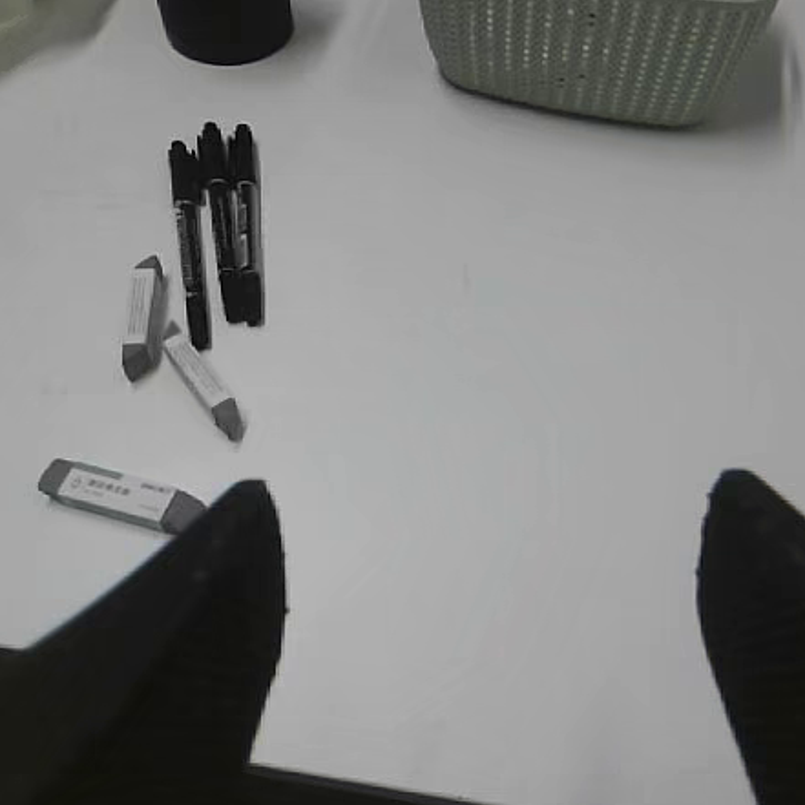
[INFO] gripper lateral delta to the pens near x=221, y=229: Left: 13 cm.
